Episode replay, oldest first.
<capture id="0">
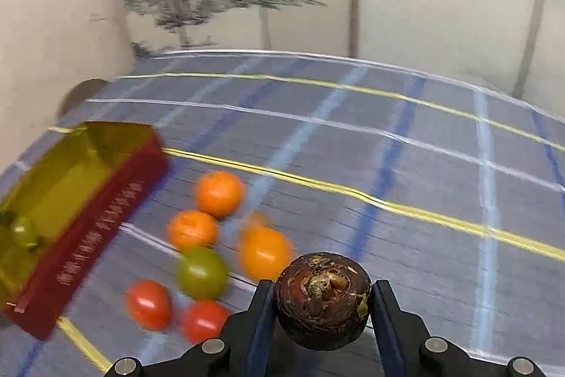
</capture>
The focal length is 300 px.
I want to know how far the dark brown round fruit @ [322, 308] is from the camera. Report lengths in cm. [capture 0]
Approximately 10.2 cm.
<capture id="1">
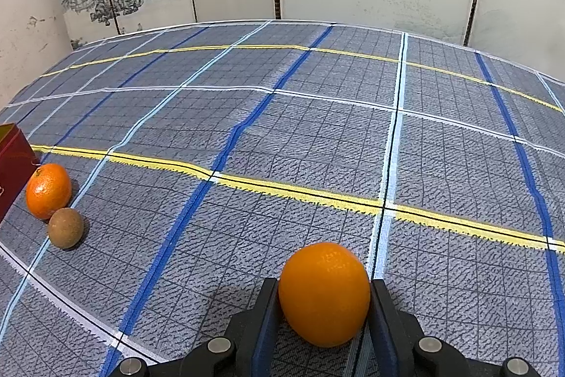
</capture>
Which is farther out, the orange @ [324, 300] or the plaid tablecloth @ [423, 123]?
The plaid tablecloth.
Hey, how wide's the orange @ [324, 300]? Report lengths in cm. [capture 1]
Around 3.3 cm, I'd say.
